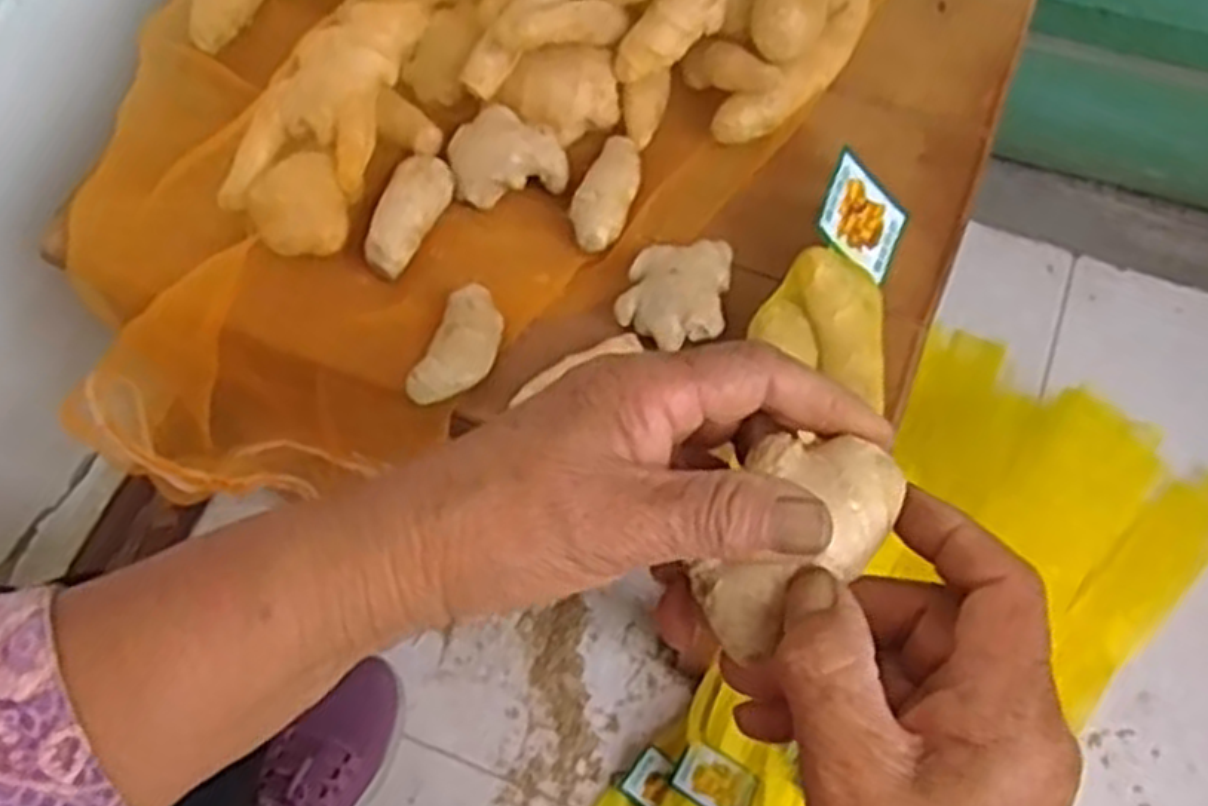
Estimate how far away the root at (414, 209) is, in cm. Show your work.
Opposite edges: (442, 159), (369, 265)
Physical size ~ 6.1 cm
Size in pixels = sqrt((442 - 369)**2 + (265 - 159)**2) = 129 px
Focal length ~ 1090 px
Distance = focal length * physical size / size in pixels = 1090 * 6.1 / 129 = 51.5 cm
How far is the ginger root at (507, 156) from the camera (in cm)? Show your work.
Opposite edges: (446, 156), (567, 156)
Physical size ~ 5.8 cm
Size in pixels = 567 - 446 = 121 px
Distance = focal length * physical size / size in pixels = 1090 * 5.8 / 121 = 52.2 cm
